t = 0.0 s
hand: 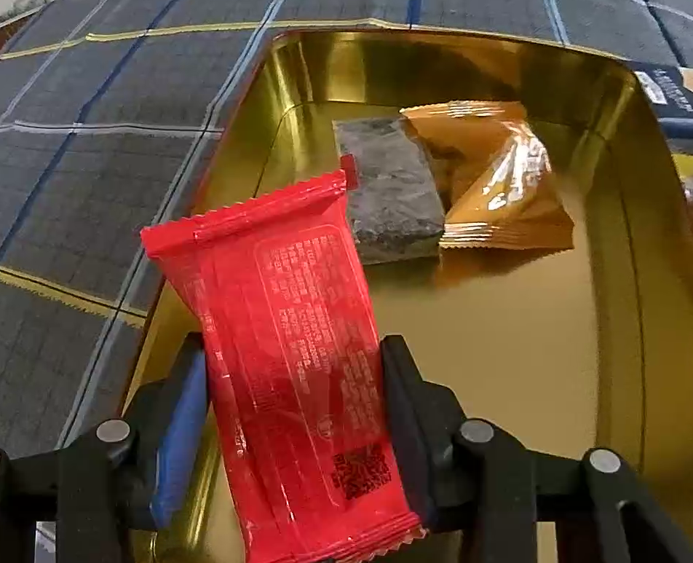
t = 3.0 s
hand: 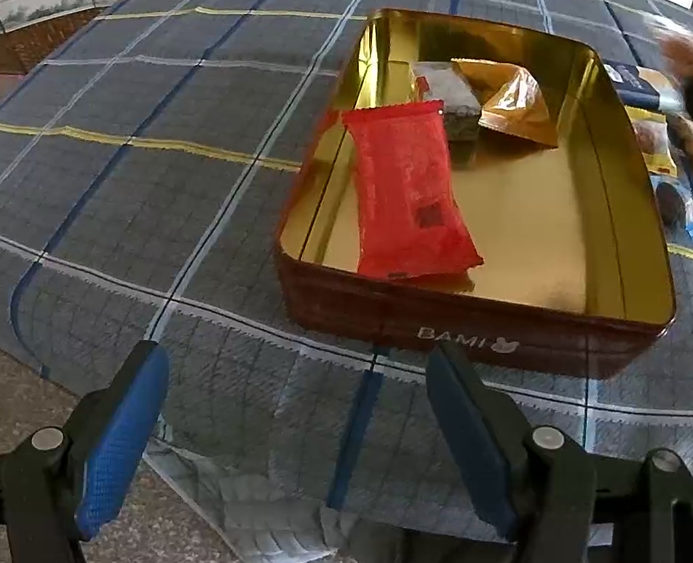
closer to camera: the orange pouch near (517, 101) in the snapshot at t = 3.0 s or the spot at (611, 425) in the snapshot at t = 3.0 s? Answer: The spot at (611, 425) in the snapshot at t = 3.0 s is closer.
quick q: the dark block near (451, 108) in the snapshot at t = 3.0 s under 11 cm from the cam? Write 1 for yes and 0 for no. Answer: 0
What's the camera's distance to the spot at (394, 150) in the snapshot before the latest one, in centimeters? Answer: Its depth is about 17.5 cm.
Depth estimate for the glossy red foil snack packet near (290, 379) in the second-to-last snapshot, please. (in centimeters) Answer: Looks like 11.0 cm.
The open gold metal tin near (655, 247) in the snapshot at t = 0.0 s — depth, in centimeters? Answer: Looks like 15.2 cm.
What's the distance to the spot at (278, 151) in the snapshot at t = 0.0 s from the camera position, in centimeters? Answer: Maybe 20.9 cm.
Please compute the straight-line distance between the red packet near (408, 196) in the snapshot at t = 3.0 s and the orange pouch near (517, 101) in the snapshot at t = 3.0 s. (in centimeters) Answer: Somewhere around 11.1 cm.
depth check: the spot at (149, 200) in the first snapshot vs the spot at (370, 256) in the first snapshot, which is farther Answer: The spot at (149, 200) in the first snapshot is further away.
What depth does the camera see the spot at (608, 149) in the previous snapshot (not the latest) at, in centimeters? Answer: Roughly 19.4 cm from the viewpoint.
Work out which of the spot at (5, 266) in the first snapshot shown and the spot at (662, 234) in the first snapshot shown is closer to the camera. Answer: Pretty sure it's the spot at (662, 234) in the first snapshot shown.
